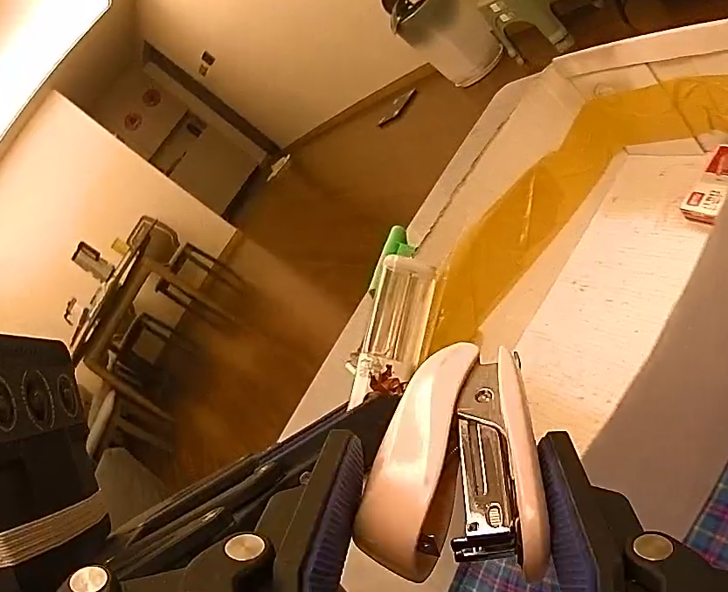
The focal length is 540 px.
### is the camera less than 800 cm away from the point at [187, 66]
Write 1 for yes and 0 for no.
1

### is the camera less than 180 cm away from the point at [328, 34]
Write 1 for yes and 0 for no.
0

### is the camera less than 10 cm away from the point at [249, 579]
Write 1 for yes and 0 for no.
1

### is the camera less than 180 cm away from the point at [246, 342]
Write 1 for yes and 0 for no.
0

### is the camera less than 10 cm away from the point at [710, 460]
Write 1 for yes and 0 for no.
0

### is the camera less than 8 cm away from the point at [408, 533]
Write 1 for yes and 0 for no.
0

